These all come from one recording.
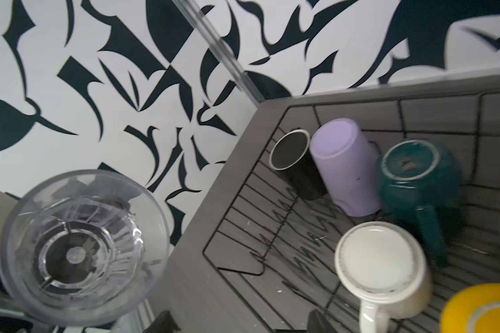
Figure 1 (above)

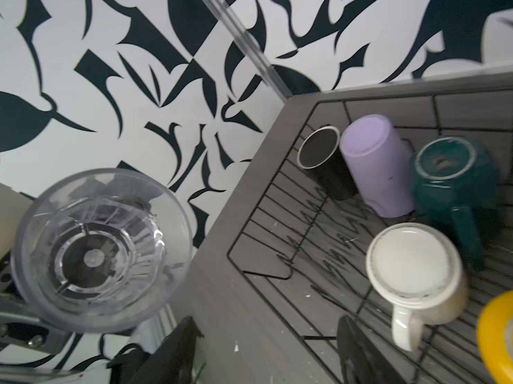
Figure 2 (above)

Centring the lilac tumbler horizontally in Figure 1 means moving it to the left.
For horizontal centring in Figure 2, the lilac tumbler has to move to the left.
